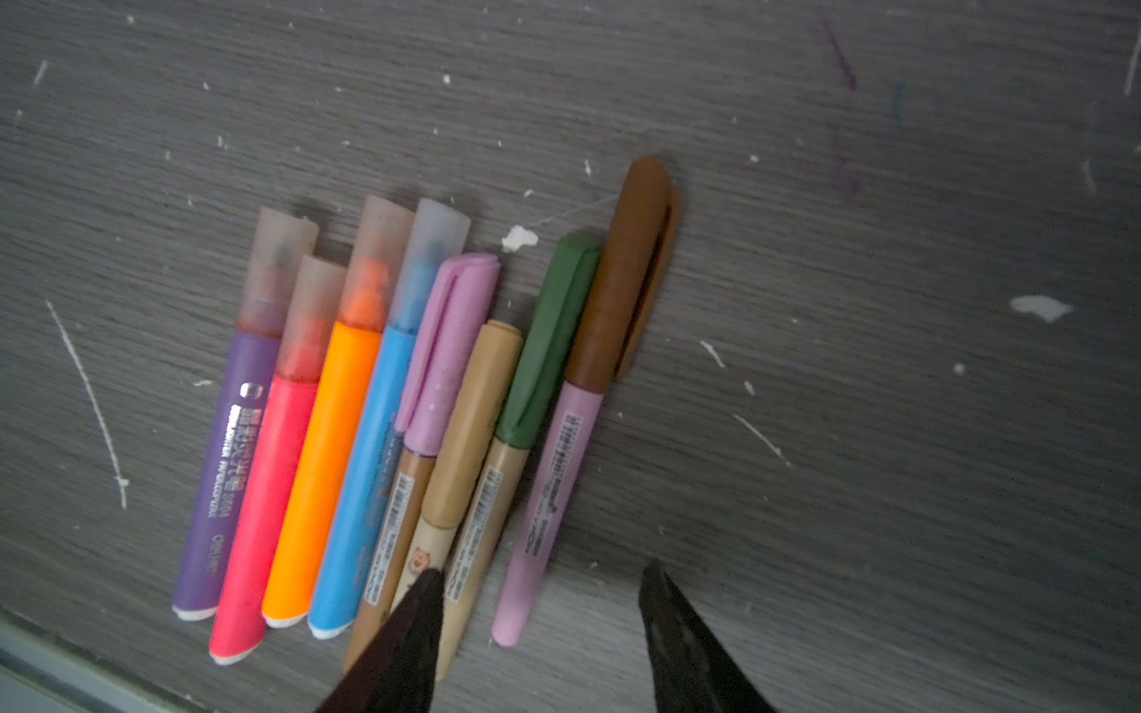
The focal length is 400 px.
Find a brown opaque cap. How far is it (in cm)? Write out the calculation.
Position in the image: (648, 214)
Edge pixels: (598, 267), (659, 286)
Apparent span = √((659 - 598)² + (286 - 267)²) = 64 px
True span ≈ 1.8 cm
Distance from the camera = focal length × true span / apparent span = 400 × 1.8 / 64 = 11.2 cm
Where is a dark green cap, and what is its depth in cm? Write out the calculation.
Position in the image: (572, 268)
Edge pixels: (514, 447), (583, 233)
Apparent span = √((583 - 514)² + (447 - 233)²) = 225 px
True span ≈ 5.9 cm
Distance from the camera = focal length × true span / apparent span = 400 × 5.9 / 225 = 10.5 cm
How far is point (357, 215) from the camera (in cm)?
12.8
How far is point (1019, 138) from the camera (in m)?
0.099
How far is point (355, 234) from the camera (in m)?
0.129
